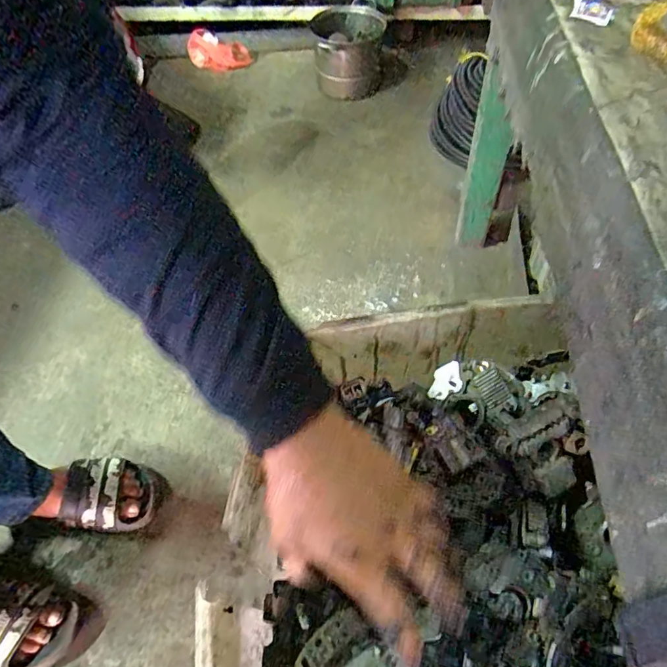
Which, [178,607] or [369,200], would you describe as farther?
[369,200]

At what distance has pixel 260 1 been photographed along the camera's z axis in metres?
1.63

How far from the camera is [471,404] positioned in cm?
49.5

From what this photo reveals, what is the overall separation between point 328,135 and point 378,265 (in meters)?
0.50

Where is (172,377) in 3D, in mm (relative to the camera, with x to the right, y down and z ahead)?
(-320, 92, 962)

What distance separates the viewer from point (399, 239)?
1.19 m

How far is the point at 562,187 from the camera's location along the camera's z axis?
499 millimetres

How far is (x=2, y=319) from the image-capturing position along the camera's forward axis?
115.9 cm

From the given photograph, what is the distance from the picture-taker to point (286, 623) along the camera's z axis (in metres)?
0.37

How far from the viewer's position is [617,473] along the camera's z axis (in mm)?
338

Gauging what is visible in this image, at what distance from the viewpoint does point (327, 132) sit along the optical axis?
140.0cm

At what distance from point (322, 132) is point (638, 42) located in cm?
99.1

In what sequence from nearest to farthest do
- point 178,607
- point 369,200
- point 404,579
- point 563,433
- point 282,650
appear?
point 404,579, point 282,650, point 563,433, point 178,607, point 369,200

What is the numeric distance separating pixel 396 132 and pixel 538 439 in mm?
1220

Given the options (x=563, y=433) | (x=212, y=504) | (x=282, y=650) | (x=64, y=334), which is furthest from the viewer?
(x=64, y=334)

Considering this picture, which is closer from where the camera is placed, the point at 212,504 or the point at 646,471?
the point at 646,471

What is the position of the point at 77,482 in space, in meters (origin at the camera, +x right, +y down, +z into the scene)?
(-0.426, 0.251, 0.795)

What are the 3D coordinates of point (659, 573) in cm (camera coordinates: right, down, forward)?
(20.7, 15.2, 27.6)

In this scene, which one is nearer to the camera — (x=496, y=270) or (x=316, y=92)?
(x=496, y=270)

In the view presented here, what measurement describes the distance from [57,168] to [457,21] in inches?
52.84

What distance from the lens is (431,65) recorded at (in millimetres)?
1399

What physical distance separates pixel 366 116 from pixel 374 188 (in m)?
0.31

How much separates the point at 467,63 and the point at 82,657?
4.833 ft
